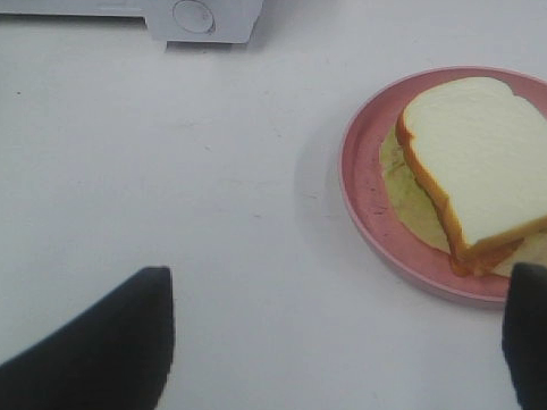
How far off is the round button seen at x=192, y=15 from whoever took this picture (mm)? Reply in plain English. Roughly 504 mm.
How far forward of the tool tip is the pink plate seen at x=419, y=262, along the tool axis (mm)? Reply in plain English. Roughly 229 mm.
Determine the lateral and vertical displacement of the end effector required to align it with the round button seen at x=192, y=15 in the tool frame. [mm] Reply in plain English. 121 mm to the left and 11 mm up, then it's aligned.
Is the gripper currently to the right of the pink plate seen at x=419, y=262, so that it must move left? no
